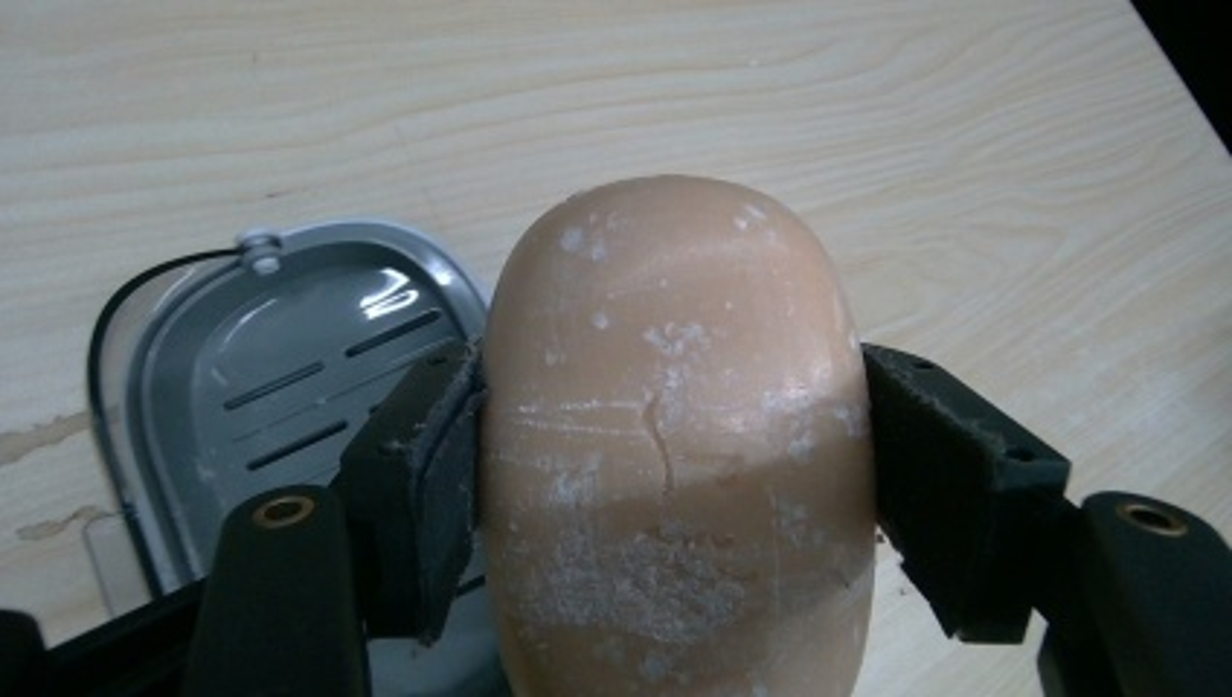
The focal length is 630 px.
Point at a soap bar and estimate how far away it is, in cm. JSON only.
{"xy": [678, 515], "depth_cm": 7.8}
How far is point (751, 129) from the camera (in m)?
0.283
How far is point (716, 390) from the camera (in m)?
0.080
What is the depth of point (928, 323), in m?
0.283
